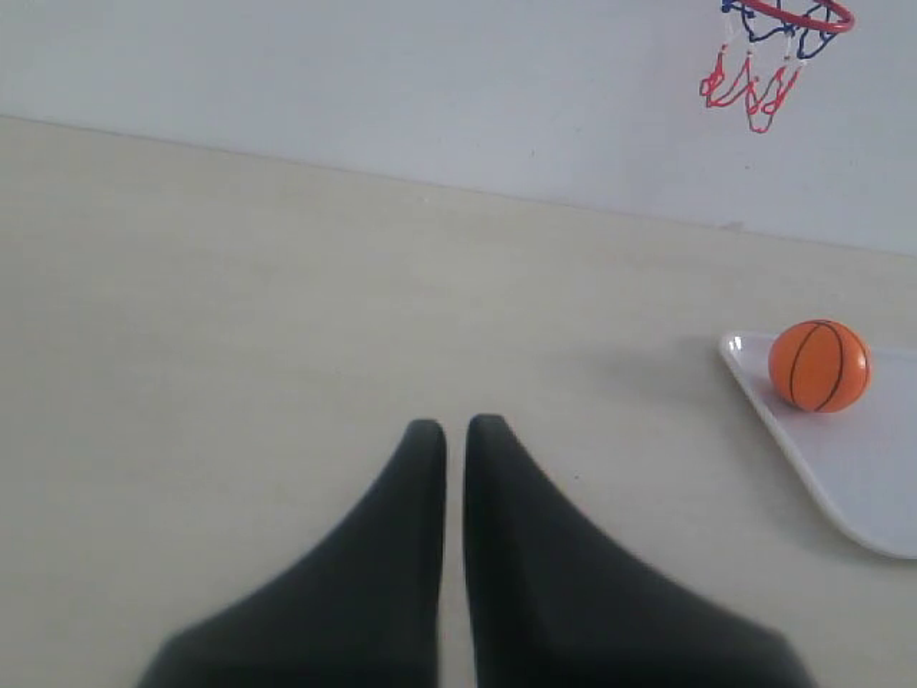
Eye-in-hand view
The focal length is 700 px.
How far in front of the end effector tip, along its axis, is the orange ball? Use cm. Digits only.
30.7
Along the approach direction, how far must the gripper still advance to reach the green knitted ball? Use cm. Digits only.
no green knitted ball visible
